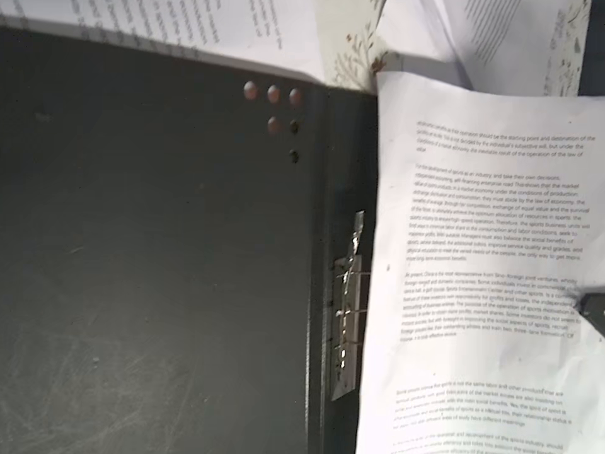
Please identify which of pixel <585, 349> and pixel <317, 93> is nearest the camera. pixel <317, 93>
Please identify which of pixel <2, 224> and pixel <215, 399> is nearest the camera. pixel <2, 224>
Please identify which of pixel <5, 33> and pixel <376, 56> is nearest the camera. pixel <5, 33>
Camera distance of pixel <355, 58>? roughly 0.279m
